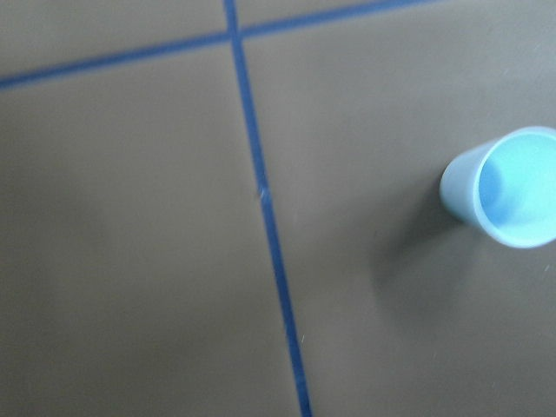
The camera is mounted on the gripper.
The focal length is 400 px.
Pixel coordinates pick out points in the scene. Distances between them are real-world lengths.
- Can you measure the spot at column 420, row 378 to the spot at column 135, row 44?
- 15.0 inches.
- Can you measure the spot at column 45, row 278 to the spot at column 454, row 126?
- 14.9 inches.
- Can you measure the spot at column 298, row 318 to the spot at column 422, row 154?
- 7.0 inches.
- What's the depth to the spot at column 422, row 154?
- 13.7 inches.
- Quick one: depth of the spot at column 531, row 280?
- 14.0 inches.
